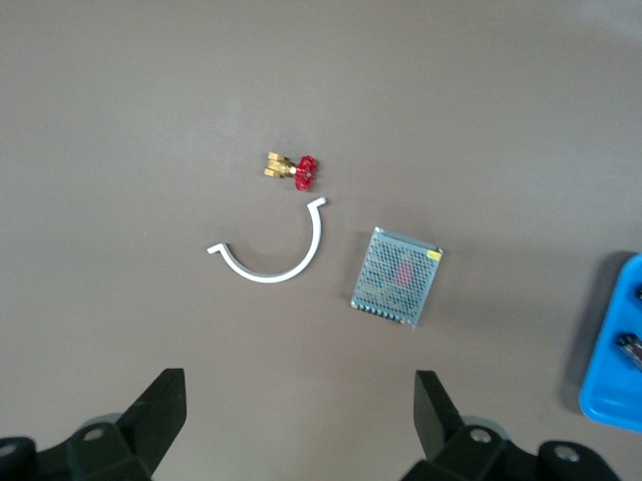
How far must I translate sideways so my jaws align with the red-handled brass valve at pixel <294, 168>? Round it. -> left 3 centimetres
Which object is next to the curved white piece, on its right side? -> The perforated metal box is to the right of the curved white piece.
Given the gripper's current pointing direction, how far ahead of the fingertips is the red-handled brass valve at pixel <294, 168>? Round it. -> approximately 42 centimetres
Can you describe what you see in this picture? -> A brass valve with a red handle, a curved white handle-like piece and a perforated metal box lie on a plain grey surface, with part of a blue tray at the right and dark gripper fingers at the bottom.
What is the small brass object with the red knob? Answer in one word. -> Valve
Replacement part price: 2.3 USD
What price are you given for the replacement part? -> The replacement part costs 2.3 USD.
